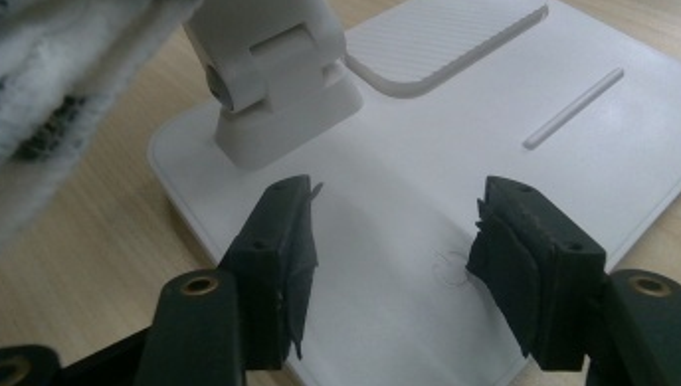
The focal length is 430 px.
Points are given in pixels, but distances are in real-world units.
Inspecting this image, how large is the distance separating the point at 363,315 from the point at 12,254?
0.363 feet

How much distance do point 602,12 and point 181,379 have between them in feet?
0.768

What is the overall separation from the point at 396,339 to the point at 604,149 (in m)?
0.088

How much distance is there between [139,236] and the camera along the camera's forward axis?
136 millimetres

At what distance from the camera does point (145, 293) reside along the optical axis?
0.125m

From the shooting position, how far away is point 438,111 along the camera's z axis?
5.48 inches

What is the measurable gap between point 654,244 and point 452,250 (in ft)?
0.216

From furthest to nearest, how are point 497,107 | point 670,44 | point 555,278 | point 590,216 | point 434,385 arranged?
1. point 670,44
2. point 497,107
3. point 590,216
4. point 434,385
5. point 555,278

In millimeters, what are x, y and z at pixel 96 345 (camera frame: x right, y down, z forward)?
(-64, 40, 115)

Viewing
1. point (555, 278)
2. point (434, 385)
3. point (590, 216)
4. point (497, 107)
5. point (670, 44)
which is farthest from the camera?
point (670, 44)

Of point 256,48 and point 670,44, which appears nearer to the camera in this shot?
point 256,48

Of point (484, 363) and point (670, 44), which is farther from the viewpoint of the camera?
point (670, 44)

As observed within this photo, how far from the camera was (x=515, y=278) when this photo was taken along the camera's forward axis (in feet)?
0.248

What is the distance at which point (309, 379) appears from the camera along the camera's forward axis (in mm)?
96

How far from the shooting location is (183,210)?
0.401 ft

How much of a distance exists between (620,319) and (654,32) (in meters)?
0.190

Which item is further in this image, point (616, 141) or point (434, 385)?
point (616, 141)

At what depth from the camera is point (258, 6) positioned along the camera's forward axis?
10.9 centimetres

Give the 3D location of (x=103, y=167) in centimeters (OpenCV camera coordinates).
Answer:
(-8.3, -0.9, 15.4)

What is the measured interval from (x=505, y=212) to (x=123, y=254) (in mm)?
111

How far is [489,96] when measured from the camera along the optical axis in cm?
14.3

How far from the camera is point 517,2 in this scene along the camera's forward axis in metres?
0.166

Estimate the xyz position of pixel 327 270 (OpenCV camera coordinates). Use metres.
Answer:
(-0.003, 0.020, 0.110)
